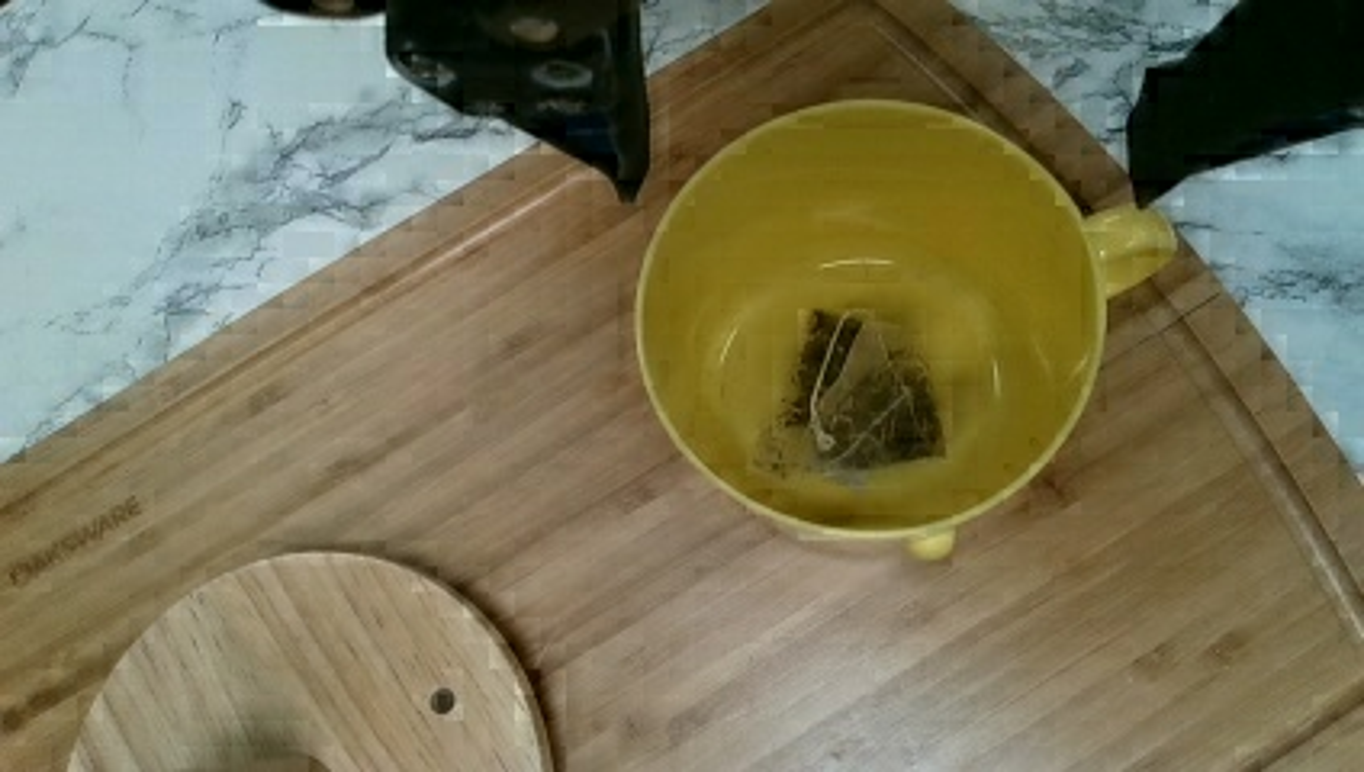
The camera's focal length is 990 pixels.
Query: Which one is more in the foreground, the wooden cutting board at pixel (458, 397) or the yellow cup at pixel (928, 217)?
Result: The yellow cup
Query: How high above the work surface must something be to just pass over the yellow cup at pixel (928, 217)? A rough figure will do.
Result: Around 10 centimetres
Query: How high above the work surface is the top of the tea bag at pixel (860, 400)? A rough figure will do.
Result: Around 3 centimetres
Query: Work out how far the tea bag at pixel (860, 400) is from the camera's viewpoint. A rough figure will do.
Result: Around 29 centimetres
